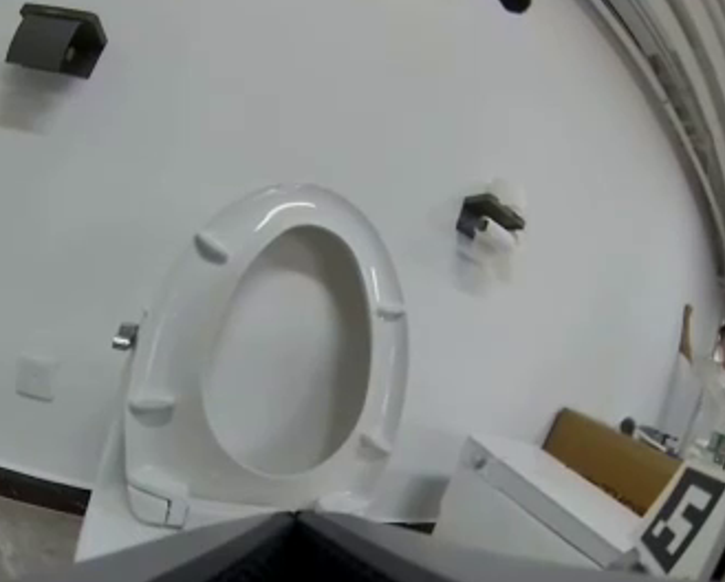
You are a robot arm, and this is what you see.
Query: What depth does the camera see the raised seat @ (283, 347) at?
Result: 0.430 m
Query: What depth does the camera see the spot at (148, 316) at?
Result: 0.304 m
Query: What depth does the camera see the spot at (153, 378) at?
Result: 0.287 m
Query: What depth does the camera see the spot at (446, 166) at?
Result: 0.927 m
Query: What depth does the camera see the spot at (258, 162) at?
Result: 0.689 m
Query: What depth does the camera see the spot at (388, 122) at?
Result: 0.836 m
